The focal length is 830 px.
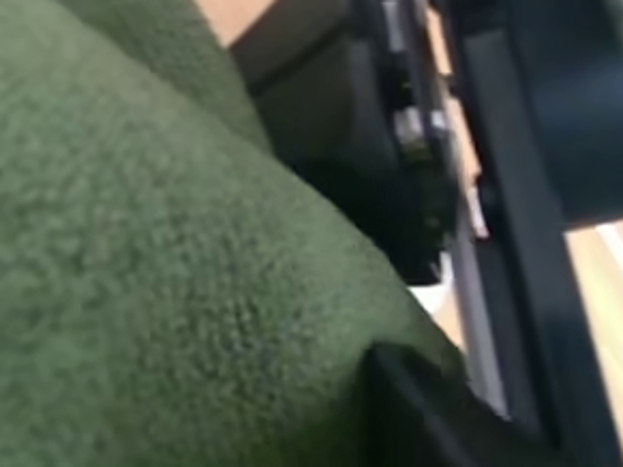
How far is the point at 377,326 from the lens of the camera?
0.117 meters

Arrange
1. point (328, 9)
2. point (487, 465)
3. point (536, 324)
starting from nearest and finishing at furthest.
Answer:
point (487, 465) < point (536, 324) < point (328, 9)

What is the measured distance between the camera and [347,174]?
132mm

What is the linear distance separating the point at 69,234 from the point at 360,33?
7.6 cm

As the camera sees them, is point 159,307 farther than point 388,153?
No

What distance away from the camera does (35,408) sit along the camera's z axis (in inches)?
2.78

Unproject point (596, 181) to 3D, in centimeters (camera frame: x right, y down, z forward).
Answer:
(4.4, -0.8, 13.3)

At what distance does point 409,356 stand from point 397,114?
43 mm

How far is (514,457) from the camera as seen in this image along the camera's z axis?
84mm

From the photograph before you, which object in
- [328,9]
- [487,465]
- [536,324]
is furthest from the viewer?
[328,9]

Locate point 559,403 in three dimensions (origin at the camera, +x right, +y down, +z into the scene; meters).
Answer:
(0.033, 0.023, 0.117)

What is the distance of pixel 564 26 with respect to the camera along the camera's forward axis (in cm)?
12.5

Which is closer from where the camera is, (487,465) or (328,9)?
(487,465)

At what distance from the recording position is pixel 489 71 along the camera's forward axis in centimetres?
12.5

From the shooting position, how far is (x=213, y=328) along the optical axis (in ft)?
0.297

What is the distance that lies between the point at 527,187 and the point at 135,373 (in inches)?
2.60

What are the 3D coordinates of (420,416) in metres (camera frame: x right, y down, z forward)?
(0.012, 0.020, 0.093)

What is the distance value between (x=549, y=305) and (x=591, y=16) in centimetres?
4.3

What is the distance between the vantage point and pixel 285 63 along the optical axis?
146mm

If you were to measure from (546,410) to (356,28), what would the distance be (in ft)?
0.215

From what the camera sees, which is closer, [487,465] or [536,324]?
[487,465]

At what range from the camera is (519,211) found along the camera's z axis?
121mm

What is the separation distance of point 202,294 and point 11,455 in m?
0.028
